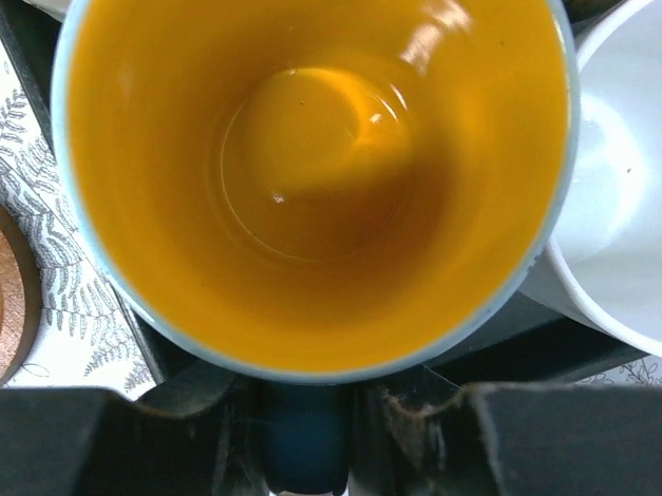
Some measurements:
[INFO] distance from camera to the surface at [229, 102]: 12.1 cm
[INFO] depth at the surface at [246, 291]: 9.7 cm
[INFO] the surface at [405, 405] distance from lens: 6.5 cm
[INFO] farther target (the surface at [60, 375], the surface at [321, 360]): the surface at [60, 375]
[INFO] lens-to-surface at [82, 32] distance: 7.0 cm
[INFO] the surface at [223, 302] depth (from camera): 8.7 cm
